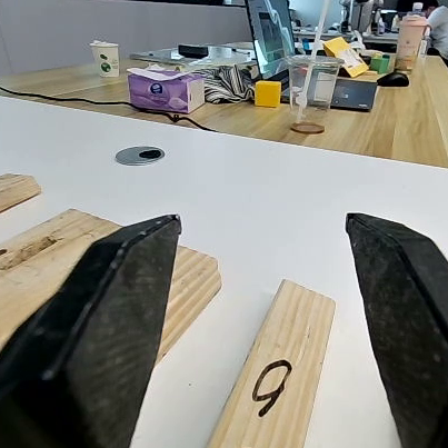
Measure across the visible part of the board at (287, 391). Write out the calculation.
Real size ≈ 3.6 cm
Endpoints: (242, 372), (313, 403)
Apparent size = √((313 - 242)² + (403 - 372)²) = 77 px
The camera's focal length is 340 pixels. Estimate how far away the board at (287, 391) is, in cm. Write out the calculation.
Distance = focal length · real size / apparent size = 340 · 3.6 / 77 = 15.9 cm
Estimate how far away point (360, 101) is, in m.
0.809
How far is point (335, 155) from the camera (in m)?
0.476
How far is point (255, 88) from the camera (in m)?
0.761
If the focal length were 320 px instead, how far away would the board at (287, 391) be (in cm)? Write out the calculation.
Distance = focal length · real size / apparent size = 320 · 3.6 / 77 = 15.0 cm
